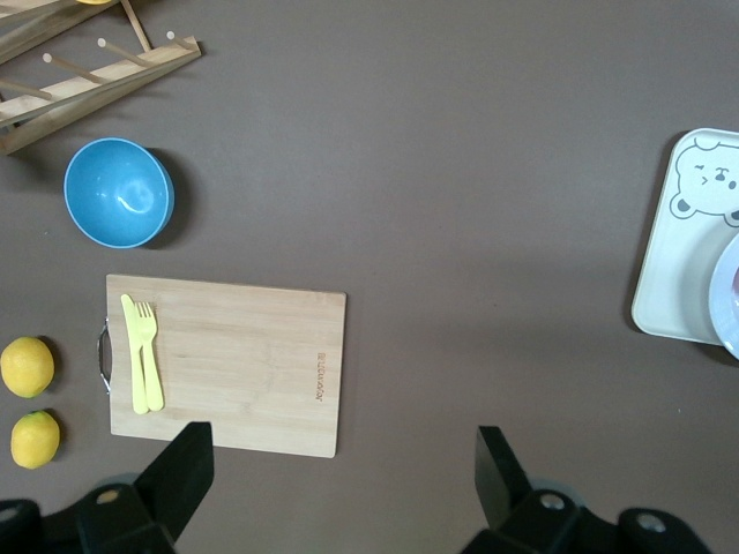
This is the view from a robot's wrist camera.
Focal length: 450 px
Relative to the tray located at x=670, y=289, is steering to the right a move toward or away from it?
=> toward
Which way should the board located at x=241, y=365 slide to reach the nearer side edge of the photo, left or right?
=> left
